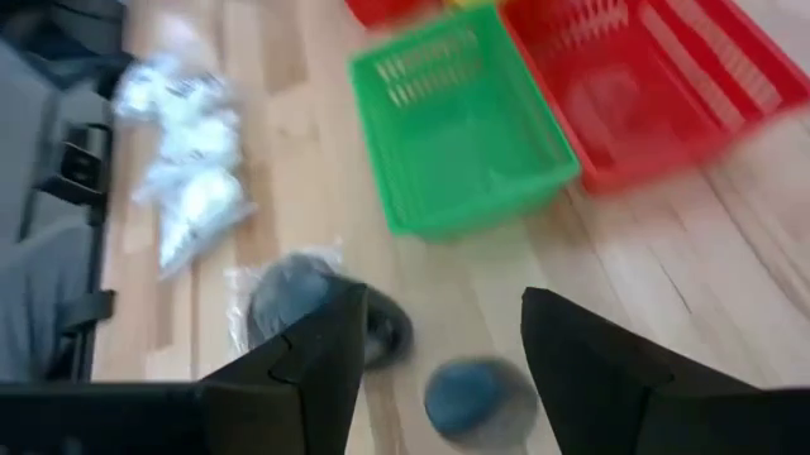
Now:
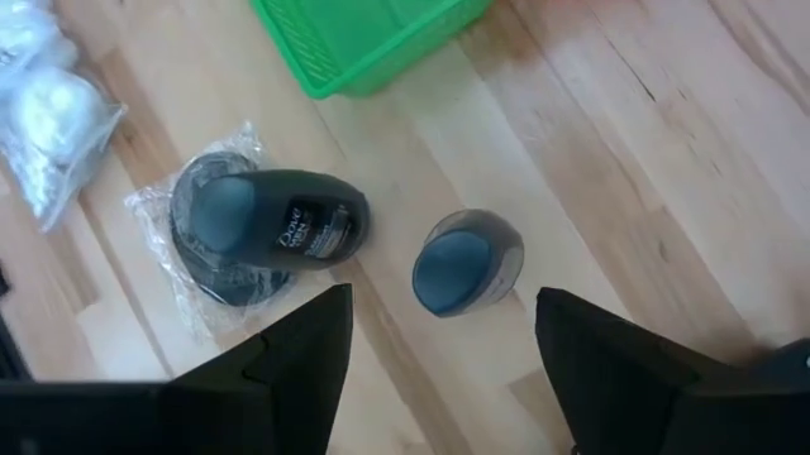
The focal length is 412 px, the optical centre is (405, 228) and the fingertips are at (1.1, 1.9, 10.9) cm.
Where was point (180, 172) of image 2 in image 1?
[273, 262]
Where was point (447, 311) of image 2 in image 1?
[448, 430]
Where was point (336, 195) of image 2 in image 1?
[386, 311]
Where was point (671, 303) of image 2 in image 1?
out of view
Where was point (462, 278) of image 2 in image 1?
[465, 402]
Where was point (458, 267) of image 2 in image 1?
[464, 390]
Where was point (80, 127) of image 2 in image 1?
[221, 211]
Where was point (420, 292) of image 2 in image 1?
[429, 404]
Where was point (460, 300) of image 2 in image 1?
[460, 421]
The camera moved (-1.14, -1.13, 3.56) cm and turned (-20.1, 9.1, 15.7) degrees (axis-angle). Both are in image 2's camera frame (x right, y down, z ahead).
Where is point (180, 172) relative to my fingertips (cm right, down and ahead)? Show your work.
Match in image 1: (273, 262)
Lens distortion: small, but the parallax is too slight for a reliable depth
Depth by eye ≈ 26.1 cm
Right of the camera ≈ -14.4 cm
Down from the camera ≈ -3.6 cm
Offset = (right, down, depth) - fingertips = (-14.4, -3.6, 26.1) - (1.1, 1.9, 10.9) = (-15.5, -5.5, 15.2) cm
Between the fingers? no
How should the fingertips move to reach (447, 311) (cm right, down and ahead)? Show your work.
Match in image 1: (448, 430)
Lens distortion: small
Without the rotation = (448, 430) rotated by (20.1, -9.1, -15.7) degrees = (411, 263)
Disparity in y = 263 - 311 = -48 px
Pixels from centre = 263 - 228 = 35 px
Depth = (focal length × move down - pixels from centre × move ahead) / disparity = (412 × (-1.13) - 35 × 3.56) / (-48) = (-465.56 - 124.6) / (-48) = -590.16 / (-48) = 12.3 cm
Right of the camera = (x - centre x) × depth / focal length = (447 - 405) × 12.3 / 412 = 1.3 cm
Down from the camera = (y - centre y) × depth / focal length = (311 - 228) × 12.3 / 412 = 2.5 cm
Offset = (right, down, depth) - fingertips = (1.3, 2.5, 12.3) - (1.1, 1.9, 10.9) = (0.2, 0.6, 1.4) cm
Between the fingers? maybe
